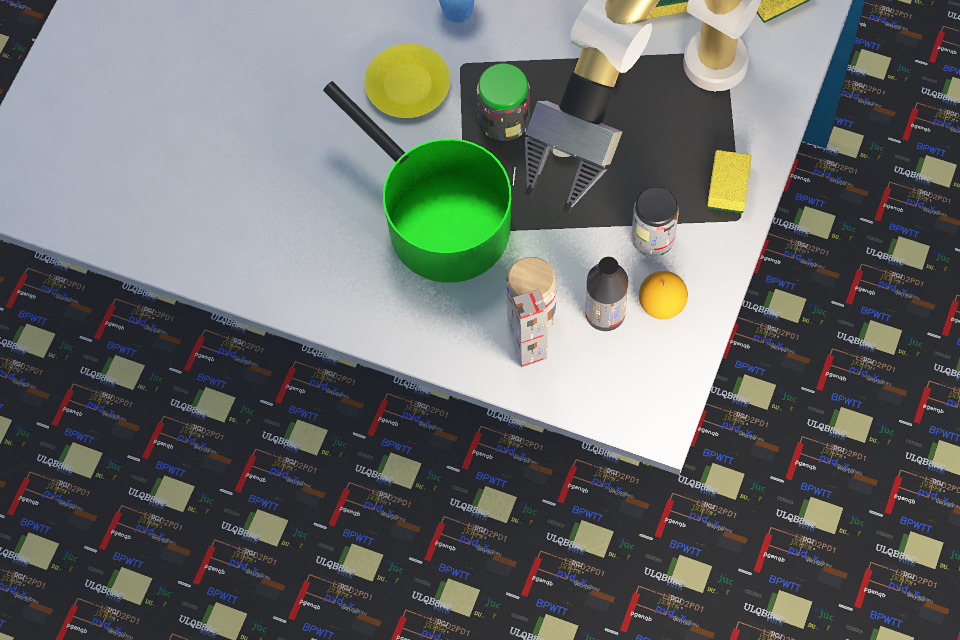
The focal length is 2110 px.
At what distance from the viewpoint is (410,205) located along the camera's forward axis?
3392 millimetres

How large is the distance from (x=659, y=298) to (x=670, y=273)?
48 mm

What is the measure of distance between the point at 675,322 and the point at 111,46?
1.060 metres

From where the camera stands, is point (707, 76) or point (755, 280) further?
point (755, 280)

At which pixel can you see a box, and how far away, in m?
[530, 327], 3.147 m

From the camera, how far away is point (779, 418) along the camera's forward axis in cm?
398.4

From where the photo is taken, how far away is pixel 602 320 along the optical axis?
3260mm

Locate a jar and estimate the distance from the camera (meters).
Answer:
(503, 102), 3.336 meters

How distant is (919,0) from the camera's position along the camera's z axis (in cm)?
434.7

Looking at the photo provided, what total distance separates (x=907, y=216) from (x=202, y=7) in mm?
1473

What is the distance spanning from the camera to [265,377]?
4047mm

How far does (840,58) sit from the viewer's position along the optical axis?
3.906 meters

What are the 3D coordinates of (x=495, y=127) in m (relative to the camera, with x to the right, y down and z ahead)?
(0.025, -0.310, 3.396)

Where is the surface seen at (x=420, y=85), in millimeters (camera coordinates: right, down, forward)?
(-98, -388, 3482)

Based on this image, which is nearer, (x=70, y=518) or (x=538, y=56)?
(x=538, y=56)

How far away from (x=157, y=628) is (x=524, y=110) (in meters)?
1.215

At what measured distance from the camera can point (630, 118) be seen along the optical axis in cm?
345.0

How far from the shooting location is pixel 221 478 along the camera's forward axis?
396.7cm

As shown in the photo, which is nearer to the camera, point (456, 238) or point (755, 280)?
point (456, 238)
